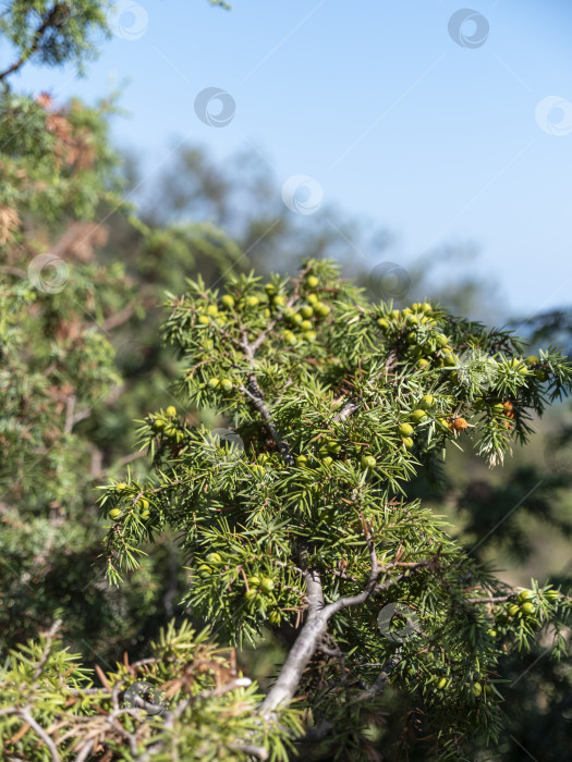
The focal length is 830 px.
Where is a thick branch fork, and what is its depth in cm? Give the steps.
Location: (315, 630)
Endpoints: (263, 713), (372, 539)
Apparent size = sqrt((372 - 263)^2 + (713 - 539)^2) = 205 px
True size: about 15.0 cm
Distance from the camera = focal length * true size / apparent size = 830 * 15.0 / 205 = 60.7 cm
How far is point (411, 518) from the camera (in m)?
0.664
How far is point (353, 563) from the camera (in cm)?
67.6
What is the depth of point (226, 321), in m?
0.802
